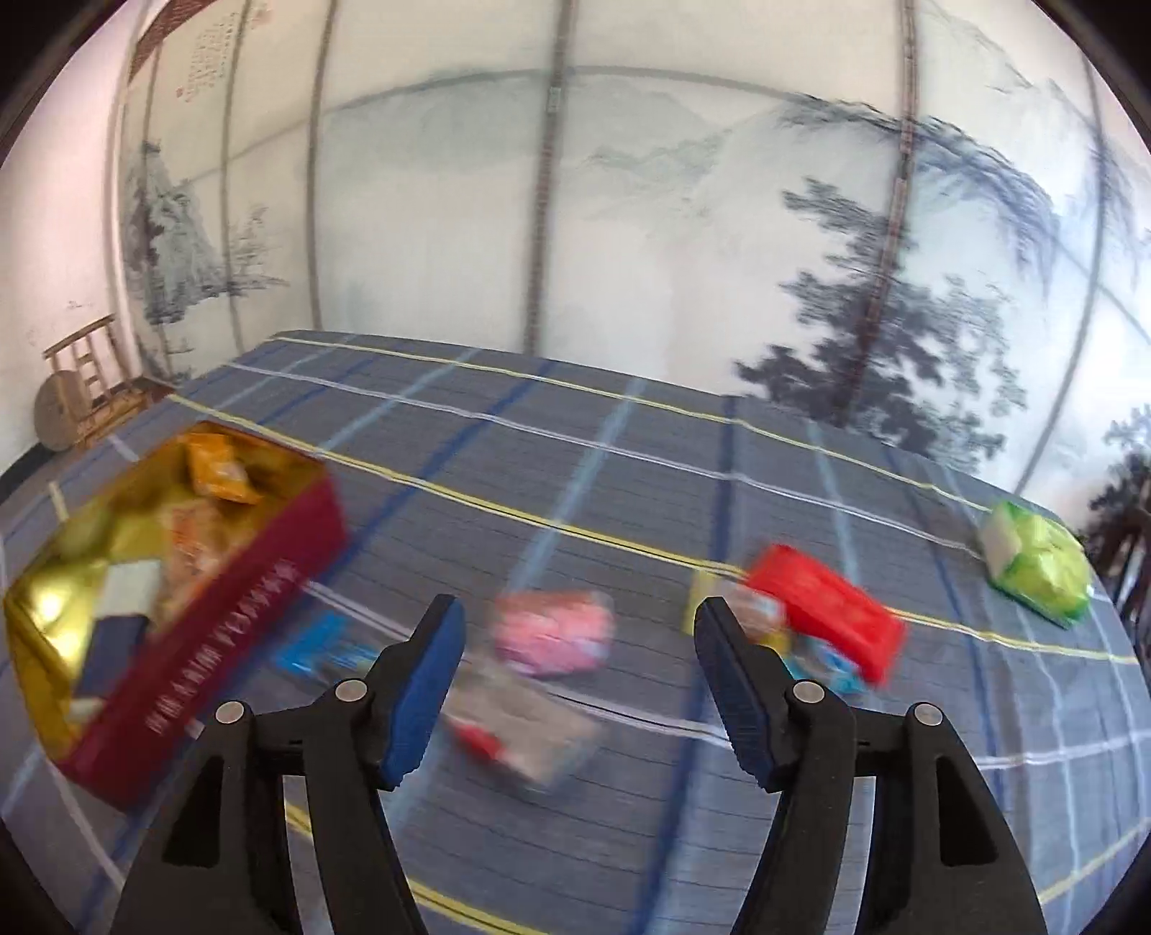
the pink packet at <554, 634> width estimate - 5.3 centimetres
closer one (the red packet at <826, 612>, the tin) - the tin
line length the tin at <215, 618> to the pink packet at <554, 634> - 16.1 centimetres
